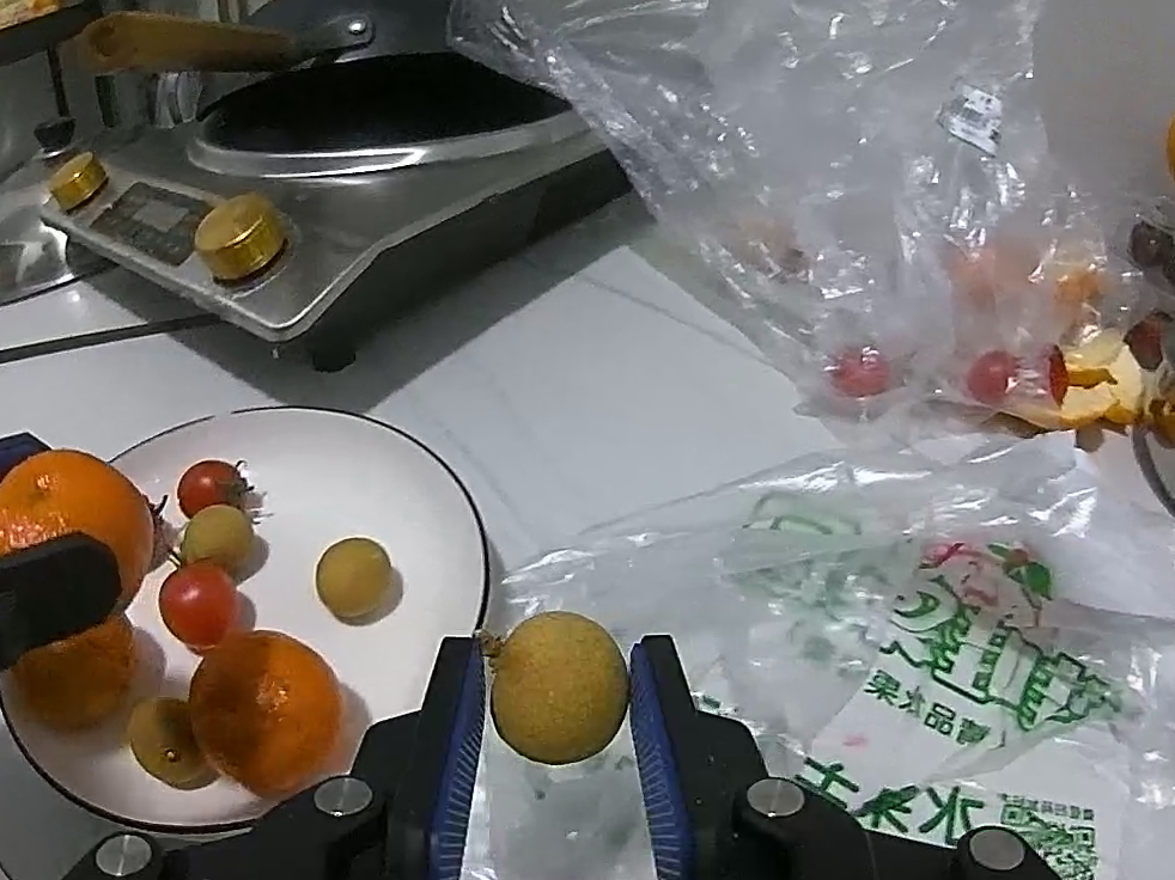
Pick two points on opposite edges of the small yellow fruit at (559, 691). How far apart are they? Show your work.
Physical size ≈ 2.6 cm
Edges: (559, 611), (559, 763)
Size in the image = 763 − 611 = 152 px
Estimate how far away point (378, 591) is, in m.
0.231
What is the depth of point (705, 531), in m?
0.239
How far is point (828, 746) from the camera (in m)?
0.209
